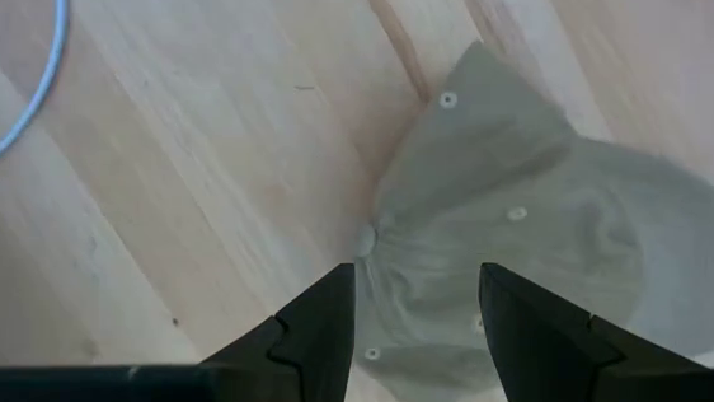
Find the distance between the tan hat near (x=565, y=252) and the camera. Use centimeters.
19.4 centimeters
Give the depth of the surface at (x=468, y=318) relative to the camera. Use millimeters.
196 millimeters
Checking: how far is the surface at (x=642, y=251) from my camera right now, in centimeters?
20.0 centimeters
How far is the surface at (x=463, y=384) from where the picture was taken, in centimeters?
22.0 centimeters
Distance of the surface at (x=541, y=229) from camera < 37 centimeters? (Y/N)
Y
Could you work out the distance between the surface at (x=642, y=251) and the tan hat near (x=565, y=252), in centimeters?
4.4 centimeters
